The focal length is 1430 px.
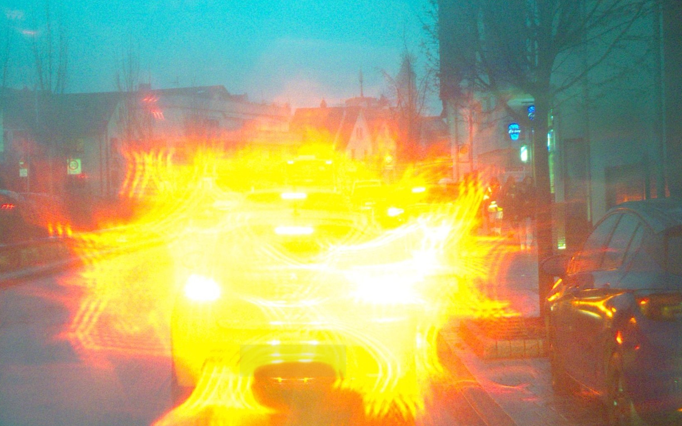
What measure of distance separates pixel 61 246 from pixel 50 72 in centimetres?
695

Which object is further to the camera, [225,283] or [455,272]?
[455,272]

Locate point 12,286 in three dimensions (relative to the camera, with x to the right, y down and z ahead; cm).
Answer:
(-538, 120, 2339)

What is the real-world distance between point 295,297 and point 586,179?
25.3 meters

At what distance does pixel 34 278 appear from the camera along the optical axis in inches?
986

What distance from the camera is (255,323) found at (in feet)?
31.0

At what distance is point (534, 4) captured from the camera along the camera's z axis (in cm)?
1416

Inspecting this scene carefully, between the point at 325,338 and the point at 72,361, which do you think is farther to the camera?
the point at 72,361

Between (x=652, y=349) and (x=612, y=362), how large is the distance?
29.3 inches

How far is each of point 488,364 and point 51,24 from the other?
24.7m

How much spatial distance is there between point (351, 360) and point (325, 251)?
756 mm

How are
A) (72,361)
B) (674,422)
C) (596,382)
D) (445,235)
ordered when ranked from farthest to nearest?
(445,235) > (72,361) > (596,382) > (674,422)

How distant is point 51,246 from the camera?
96.3 ft

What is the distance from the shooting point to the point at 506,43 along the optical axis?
13956 millimetres

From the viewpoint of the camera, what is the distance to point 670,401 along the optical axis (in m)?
7.43

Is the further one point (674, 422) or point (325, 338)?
point (325, 338)

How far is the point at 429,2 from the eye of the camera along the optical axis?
15371 millimetres

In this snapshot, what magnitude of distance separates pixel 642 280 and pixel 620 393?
704 millimetres

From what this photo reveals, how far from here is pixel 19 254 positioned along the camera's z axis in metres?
26.7

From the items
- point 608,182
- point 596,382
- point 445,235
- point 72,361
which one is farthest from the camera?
point 608,182

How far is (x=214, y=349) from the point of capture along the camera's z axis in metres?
9.43

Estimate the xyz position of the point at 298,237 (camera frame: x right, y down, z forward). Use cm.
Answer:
(-29, 17, 987)

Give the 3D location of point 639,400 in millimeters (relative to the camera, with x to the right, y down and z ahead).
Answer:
(1602, 1001, 7701)
